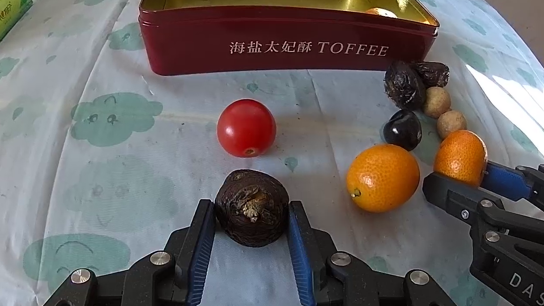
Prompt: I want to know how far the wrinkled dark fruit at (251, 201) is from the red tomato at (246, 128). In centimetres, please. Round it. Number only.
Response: 4

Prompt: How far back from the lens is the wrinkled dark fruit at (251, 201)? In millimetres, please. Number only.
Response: 110

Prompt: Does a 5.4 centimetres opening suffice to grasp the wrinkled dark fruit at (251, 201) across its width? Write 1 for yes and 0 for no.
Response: 1

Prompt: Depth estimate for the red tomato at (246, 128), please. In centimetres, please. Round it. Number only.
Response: 13

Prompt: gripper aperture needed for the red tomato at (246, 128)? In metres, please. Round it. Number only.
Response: 0.03

